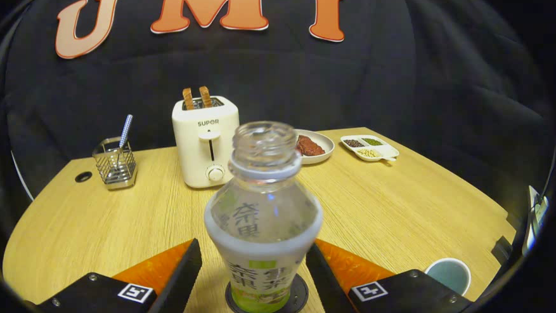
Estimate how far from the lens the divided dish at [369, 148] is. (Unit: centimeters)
about 58 cm
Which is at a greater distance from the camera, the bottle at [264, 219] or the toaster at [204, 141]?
the toaster
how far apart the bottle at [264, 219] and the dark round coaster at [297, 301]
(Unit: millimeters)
about 167 mm
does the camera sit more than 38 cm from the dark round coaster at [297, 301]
no
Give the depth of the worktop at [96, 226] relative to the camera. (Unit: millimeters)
about 232 mm
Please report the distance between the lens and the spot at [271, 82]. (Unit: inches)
about 25 in
